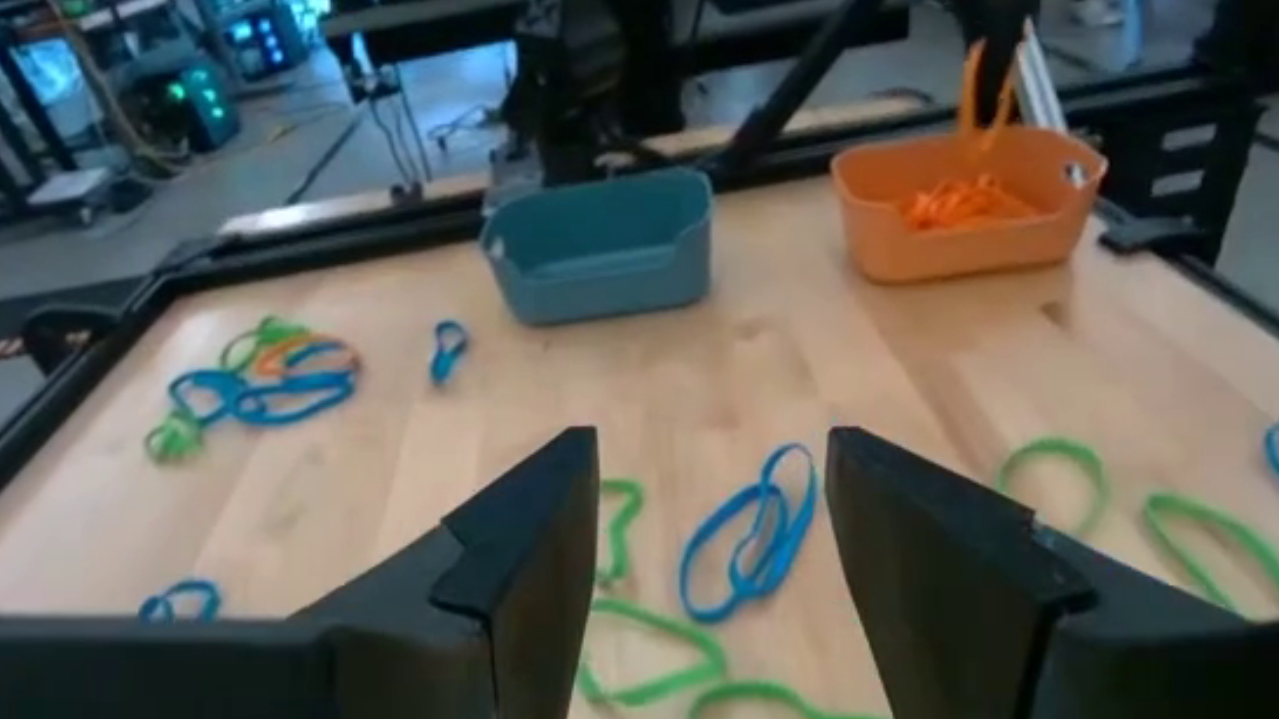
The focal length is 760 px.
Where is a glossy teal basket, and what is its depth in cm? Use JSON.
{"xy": [593, 247], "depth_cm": 56.9}
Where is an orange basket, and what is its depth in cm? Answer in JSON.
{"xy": [1031, 160], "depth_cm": 51.4}
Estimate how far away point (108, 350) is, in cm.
56.9
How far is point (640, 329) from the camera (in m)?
0.493
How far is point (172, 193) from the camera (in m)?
3.827
